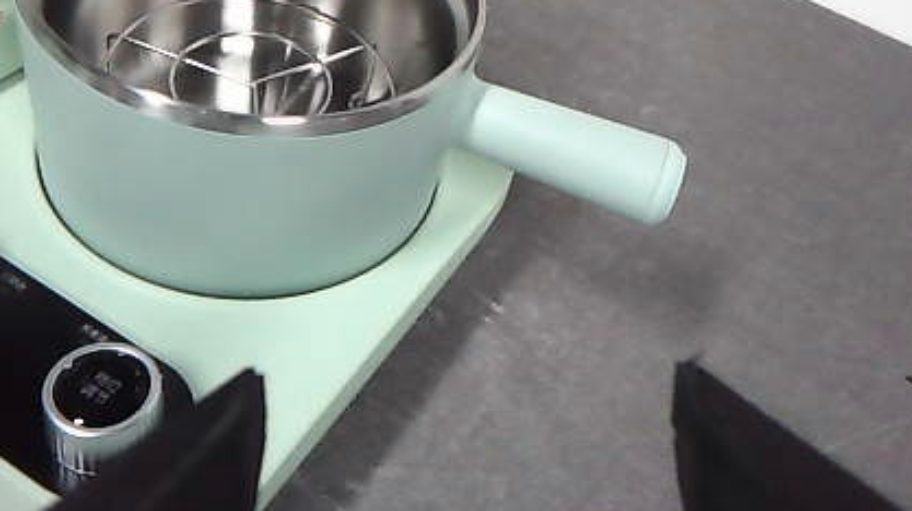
Give the horizontal offset in the image from the fingertips to the stubby rounded side handle at [617, 167].
1) right by 5.1 cm 2) left by 5.1 cm
1) right by 5.1 cm
How much more must the gripper move forward for its fingers to be level with the stubby rounded side handle at [617, 167]?
1) 36.4 cm 2) 62.7 cm 3) 21.1 cm
3) 21.1 cm
